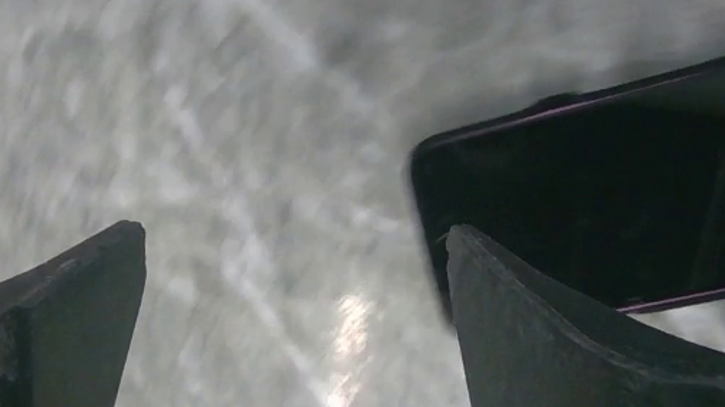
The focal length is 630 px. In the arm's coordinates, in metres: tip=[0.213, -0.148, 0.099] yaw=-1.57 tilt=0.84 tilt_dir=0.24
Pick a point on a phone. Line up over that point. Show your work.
Phone: pixel (707, 183)
Where the gripper would land: (367, 194)
Offset right in the image ≈ 0.113 m
Offset up in the image ≈ 0.008 m
Image right, in the arm's axes = (cos(yaw), sin(yaw)) = (cos(-1.57), sin(-1.57)) = (0.001, -1.000)
Image up, in the arm's axes = (-sin(yaw), cos(yaw)) = (1.000, 0.001)
Move = offset right * image right + offset up * image up = 0.113 * (0.001, -1.000) + 0.008 * (1.000, 0.001) = (0.008, -0.113) m
New position = tip + move = (0.213, -0.148) + (0.008, -0.113) = (0.221, -0.261) m
Distance to move = sqrt(0.008^2 + (-0.113)^2) = 0.113 m
Lined up before moving (within 0.02 m)? 0.113 >= 0.02, so no
